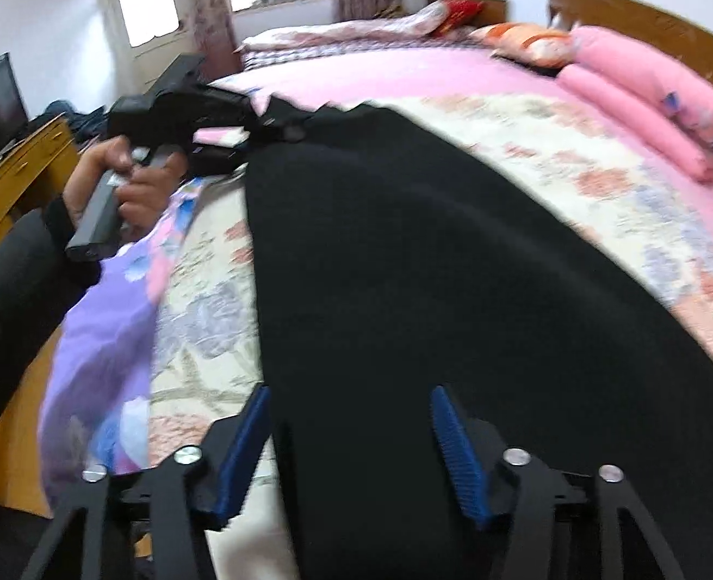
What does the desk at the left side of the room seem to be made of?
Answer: The desk seems to be made of wood.
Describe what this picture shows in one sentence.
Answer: A hand uses a black gripper tool to hold the edge of a dark piece of cloth over a bed with floral bedding, with another gripper's jaws in the foreground.
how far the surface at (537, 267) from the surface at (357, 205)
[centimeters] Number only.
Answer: 12.2
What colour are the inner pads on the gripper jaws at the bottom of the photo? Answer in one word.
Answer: Blue
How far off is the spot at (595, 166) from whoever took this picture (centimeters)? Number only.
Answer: 30.8
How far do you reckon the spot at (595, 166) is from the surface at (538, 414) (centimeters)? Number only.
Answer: 34.7
